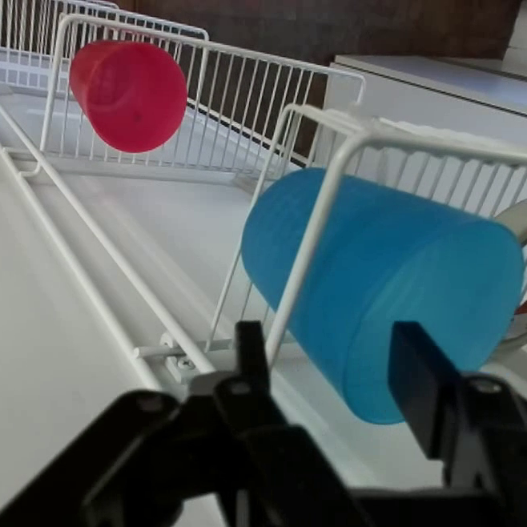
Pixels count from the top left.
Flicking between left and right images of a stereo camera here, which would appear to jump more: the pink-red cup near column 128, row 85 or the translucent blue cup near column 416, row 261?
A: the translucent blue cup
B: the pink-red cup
A: the translucent blue cup
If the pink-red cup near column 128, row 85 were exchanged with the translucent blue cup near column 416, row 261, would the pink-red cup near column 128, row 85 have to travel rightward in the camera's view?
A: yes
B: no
A: yes
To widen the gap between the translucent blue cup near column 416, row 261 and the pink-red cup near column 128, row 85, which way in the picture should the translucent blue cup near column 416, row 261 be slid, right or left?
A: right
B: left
A: right
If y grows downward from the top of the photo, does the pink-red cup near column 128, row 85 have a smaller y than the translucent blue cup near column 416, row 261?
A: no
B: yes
B: yes
